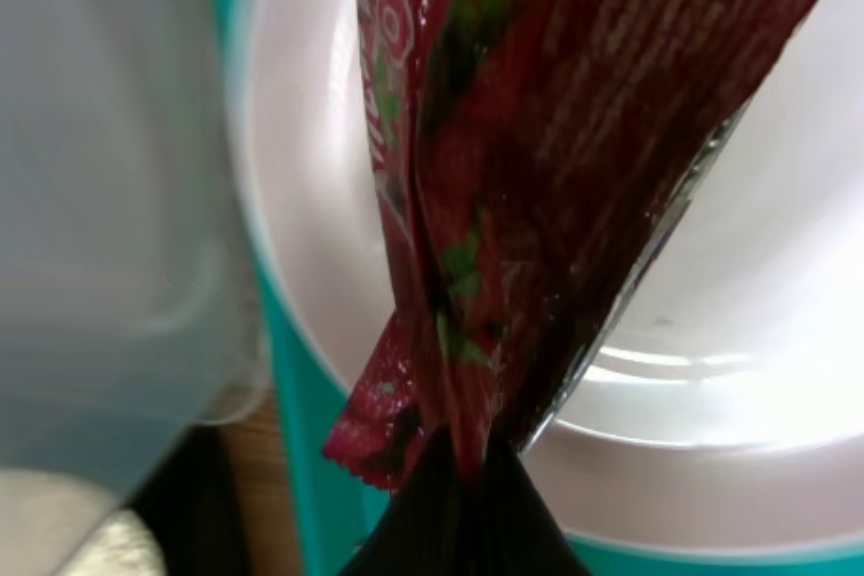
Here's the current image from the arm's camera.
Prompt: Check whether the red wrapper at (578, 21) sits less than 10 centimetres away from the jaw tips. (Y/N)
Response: Y.

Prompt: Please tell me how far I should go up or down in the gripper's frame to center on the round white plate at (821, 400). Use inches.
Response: 0.9 inches down.

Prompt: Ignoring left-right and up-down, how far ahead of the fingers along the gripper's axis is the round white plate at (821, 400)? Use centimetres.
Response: 4.0 centimetres.

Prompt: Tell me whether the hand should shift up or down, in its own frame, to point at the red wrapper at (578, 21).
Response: Up.

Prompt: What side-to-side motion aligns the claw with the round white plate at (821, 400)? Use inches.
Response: 3.3 inches right.

